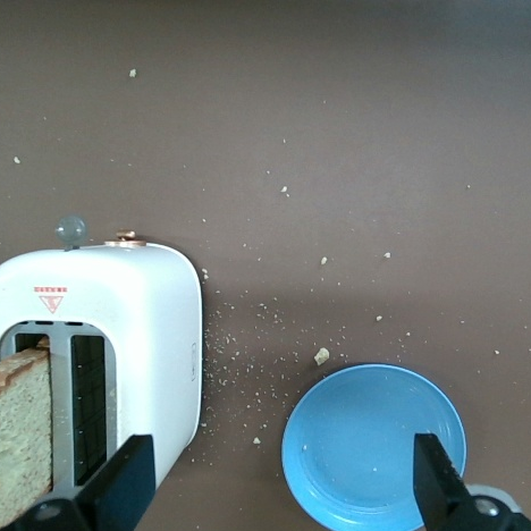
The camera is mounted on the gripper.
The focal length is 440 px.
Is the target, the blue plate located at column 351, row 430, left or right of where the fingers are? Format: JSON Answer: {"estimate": "right"}
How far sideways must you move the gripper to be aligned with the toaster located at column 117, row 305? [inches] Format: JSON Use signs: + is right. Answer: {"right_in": -5.2}
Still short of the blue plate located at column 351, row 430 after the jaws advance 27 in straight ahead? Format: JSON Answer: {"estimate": false}
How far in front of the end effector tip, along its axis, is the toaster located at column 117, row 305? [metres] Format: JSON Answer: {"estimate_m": 0.155}
